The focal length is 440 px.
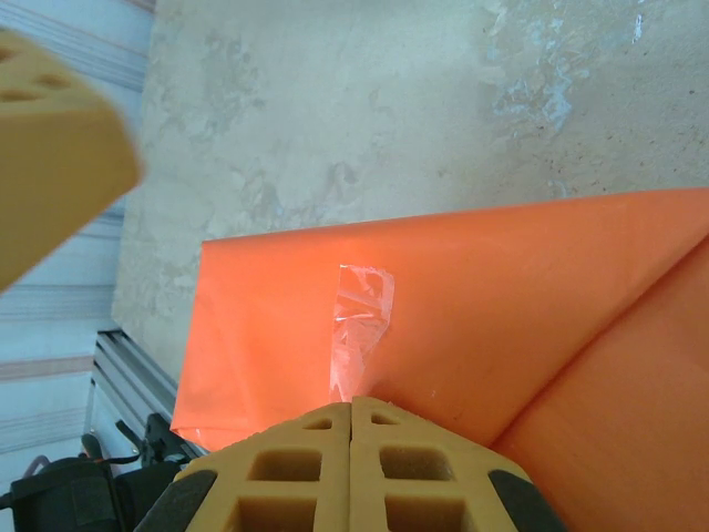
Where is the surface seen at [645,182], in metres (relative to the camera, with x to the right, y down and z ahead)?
(0.128, -0.035, 0.189)

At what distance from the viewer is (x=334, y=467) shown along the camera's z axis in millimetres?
66

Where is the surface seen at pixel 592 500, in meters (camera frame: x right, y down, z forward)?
(0.036, 0.036, 0.065)

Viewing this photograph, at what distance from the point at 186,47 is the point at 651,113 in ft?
1.552

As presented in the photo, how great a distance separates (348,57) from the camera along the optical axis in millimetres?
316

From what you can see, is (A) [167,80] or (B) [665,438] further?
(A) [167,80]

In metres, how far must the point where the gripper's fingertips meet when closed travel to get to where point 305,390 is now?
0.016

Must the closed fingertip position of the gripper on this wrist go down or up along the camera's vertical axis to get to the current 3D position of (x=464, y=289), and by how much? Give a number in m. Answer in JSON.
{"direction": "up", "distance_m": 0.029}

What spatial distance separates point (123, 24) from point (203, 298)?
1.939 feet

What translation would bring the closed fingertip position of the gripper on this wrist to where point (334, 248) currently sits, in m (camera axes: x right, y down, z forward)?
(-0.005, -0.037, 0.012)

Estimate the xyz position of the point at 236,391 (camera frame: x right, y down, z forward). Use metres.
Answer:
(-0.032, 0.036, 0.122)

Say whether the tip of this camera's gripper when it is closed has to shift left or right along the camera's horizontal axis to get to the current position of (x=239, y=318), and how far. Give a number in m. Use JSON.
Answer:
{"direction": "left", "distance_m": 0.033}

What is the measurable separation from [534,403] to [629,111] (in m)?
0.179

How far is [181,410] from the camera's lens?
14.2 cm

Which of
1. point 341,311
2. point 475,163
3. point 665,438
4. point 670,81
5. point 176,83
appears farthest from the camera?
point 176,83

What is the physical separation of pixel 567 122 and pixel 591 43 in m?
0.037

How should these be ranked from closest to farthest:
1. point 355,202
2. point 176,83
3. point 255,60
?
point 355,202 < point 255,60 < point 176,83

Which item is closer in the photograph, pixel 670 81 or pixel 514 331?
pixel 514 331

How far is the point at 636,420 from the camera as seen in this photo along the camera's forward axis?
64 mm

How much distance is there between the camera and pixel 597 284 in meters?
0.070

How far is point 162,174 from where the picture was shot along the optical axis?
1.703ft

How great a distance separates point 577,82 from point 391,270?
17.7cm

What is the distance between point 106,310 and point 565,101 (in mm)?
657

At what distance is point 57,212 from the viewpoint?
0.242ft

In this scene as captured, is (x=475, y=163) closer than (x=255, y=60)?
Yes

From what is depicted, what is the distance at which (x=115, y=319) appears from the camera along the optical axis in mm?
601

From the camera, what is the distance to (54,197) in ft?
0.238
